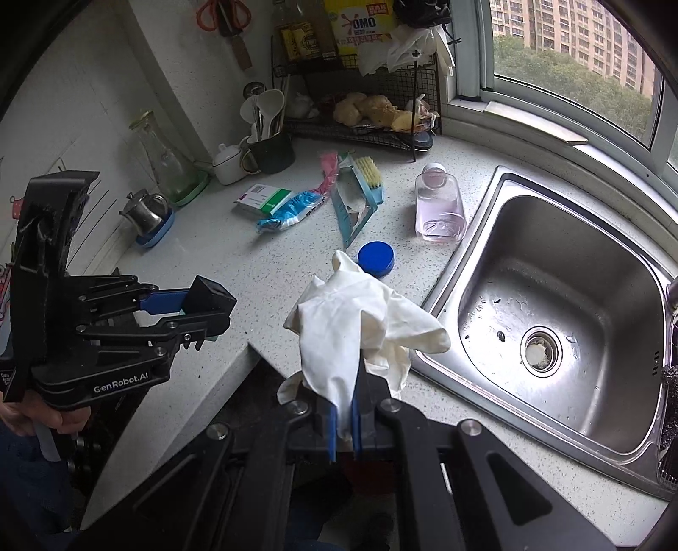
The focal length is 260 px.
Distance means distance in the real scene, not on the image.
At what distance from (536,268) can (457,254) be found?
0.974ft

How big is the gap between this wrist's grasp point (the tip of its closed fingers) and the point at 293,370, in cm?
17.4

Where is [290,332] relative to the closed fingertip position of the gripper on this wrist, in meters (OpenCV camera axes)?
(-0.062, 0.017, 0.181)

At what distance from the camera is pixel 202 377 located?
30.5 centimetres

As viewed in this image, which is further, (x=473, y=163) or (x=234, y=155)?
(x=234, y=155)

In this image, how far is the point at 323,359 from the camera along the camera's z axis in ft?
0.302

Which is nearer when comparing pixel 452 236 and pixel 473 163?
pixel 452 236

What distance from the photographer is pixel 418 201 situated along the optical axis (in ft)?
1.013

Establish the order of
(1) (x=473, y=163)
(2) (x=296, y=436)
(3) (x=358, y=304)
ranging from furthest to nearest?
1. (1) (x=473, y=163)
2. (3) (x=358, y=304)
3. (2) (x=296, y=436)

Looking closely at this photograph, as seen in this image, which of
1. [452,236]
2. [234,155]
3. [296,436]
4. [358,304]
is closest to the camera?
[296,436]

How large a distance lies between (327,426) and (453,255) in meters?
0.290

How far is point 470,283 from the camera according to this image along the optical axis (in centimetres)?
30.5

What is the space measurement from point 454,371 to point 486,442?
0.206 m

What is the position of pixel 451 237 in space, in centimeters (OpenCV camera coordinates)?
(14.6, -6.7, 31.8)

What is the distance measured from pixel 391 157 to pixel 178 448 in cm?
61.5

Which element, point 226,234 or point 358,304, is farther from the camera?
point 226,234

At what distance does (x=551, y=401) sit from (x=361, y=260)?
432 mm

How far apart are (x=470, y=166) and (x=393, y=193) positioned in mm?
168

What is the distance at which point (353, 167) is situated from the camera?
1.338ft

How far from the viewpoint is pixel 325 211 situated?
404mm

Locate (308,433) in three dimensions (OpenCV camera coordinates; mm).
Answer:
(-10, 44, 70)

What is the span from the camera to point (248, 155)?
47.5 cm

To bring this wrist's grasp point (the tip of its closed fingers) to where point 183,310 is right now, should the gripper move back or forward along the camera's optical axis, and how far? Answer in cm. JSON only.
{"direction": "forward", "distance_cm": 4.8}

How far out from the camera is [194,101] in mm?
397

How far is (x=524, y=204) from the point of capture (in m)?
0.351

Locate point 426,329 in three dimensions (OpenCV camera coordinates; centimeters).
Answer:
(3.9, 1.9, 11.4)

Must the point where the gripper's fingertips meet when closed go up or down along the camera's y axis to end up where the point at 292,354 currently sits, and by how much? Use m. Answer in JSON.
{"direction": "down", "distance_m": 0.040}
